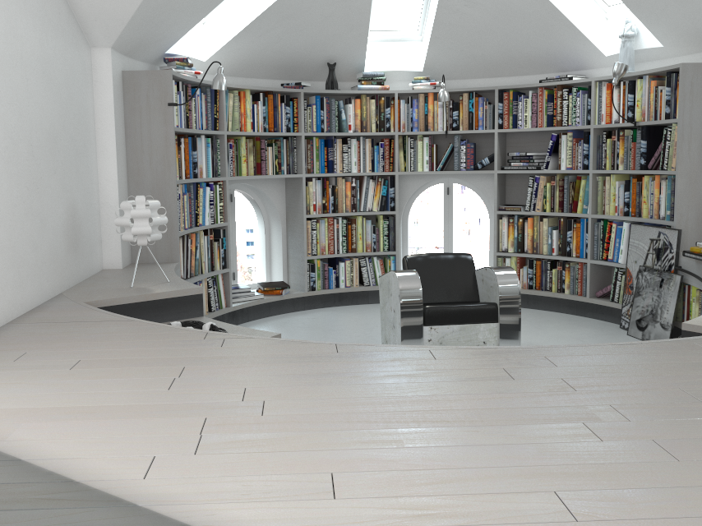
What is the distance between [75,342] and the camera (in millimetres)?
2921

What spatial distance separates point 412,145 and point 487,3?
4.83ft

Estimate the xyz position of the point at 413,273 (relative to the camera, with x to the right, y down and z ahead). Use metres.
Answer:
(0.42, 0.07, 4.86)

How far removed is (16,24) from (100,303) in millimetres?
1451

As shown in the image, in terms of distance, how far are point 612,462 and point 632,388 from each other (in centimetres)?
61

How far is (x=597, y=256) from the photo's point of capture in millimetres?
6341

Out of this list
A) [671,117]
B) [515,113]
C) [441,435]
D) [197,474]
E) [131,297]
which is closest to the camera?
[197,474]

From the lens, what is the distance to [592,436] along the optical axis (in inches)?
74.8

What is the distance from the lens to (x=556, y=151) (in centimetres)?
662

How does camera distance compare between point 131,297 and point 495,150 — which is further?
point 495,150

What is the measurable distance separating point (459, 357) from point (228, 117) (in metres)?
4.05

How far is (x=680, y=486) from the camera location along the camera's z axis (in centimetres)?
161

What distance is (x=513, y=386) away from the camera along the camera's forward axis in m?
2.31

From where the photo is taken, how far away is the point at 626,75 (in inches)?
231

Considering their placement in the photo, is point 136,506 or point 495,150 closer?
point 136,506

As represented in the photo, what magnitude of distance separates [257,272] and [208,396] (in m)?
26.1

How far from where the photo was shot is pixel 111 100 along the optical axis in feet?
15.7

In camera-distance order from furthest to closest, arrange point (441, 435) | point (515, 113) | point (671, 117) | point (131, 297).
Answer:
point (515, 113) > point (671, 117) > point (131, 297) > point (441, 435)

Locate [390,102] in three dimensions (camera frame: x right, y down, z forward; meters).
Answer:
(0.38, -1.54, 6.95)

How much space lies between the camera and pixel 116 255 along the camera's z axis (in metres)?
4.92

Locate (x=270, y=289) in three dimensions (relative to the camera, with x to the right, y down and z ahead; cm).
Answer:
(-74, 24, 668)

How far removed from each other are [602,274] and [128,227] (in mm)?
4197

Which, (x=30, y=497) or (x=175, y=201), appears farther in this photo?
(x=175, y=201)
